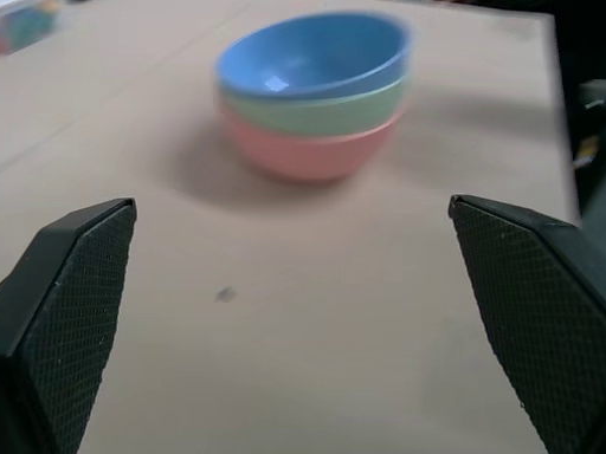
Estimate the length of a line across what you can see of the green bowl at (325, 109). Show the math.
True size ≈ 10.5 cm
Opposite edges: (238, 114), (398, 105)
Size in pixels = √((398 − 238)² + (114 − 105)²) = 160 px
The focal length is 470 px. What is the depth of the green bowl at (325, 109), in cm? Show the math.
Distance = focal length × true size / size in pixels = 470 × 10.5 / 160 = 30.8 cm
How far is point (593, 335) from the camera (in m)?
0.06
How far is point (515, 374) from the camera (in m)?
0.08
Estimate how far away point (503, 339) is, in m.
0.08
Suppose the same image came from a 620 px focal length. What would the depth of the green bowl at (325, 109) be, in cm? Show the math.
Distance = focal length × true size / size in pixels = 620 × 10.5 / 160 = 40.7 cm
